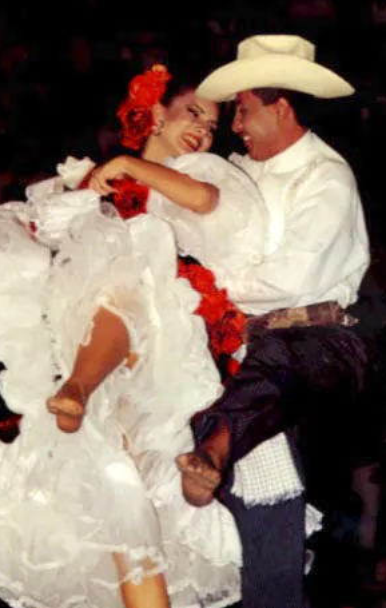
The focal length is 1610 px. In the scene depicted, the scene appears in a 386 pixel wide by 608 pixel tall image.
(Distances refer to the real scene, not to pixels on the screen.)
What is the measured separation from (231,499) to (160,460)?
0.80ft

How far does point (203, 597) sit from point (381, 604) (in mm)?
2655

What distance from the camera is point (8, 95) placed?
826 cm

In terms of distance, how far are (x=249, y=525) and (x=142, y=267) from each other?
0.76 meters

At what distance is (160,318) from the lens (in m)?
4.28

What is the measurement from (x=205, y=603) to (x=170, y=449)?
616 millimetres

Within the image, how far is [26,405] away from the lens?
4.35 meters

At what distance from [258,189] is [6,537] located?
3.93ft

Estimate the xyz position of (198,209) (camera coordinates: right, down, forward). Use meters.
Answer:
(0.01, -0.25, 4.26)

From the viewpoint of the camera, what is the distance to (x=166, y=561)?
435cm

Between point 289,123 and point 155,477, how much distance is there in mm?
1075

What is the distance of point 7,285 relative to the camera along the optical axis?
169 inches

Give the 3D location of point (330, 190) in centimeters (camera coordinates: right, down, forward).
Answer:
(37, -31, 443)

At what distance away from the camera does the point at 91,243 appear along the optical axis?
4.19m

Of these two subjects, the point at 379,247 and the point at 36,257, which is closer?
the point at 36,257

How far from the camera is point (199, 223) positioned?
14.2ft

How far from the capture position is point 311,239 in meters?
4.37

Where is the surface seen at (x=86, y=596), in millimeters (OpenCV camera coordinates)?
(-300, 821, 4496)

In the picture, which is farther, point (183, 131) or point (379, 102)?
point (379, 102)

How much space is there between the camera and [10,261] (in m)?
4.31
